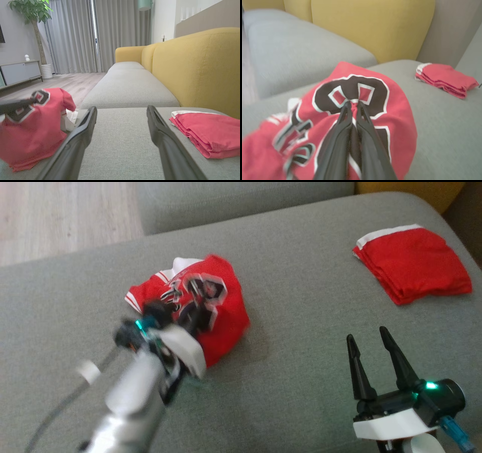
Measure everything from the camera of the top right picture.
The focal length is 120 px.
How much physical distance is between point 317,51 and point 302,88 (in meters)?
0.286

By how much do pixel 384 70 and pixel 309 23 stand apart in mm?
1006

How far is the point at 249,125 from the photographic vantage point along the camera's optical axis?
0.655ft

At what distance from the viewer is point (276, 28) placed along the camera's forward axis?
798 mm

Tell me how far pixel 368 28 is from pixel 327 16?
54.8 centimetres

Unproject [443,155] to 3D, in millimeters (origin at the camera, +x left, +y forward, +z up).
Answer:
(-138, 206, -110)

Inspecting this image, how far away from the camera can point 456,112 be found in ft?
1.005

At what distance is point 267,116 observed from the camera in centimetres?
22.2

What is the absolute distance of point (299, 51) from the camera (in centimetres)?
53.7

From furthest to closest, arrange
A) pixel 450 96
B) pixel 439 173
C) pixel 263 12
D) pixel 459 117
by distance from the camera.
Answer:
pixel 263 12
pixel 450 96
pixel 459 117
pixel 439 173

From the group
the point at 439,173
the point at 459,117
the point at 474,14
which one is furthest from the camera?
the point at 474,14

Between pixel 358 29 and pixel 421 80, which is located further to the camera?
pixel 358 29

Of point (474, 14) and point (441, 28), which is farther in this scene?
point (441, 28)

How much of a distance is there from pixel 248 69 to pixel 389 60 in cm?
125.0

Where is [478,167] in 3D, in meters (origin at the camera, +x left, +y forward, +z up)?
(-0.198, 0.202, -0.132)

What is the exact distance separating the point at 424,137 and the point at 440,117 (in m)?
0.084

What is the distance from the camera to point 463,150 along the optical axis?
221 mm

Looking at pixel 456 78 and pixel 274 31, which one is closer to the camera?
pixel 456 78

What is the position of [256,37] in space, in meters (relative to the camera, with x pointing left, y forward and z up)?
(0.644, 0.693, 0.322)

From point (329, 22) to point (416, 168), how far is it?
1.179 metres

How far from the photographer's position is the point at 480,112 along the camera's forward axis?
0.326m

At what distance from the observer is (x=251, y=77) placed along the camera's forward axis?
953 mm

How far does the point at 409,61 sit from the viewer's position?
59.0cm
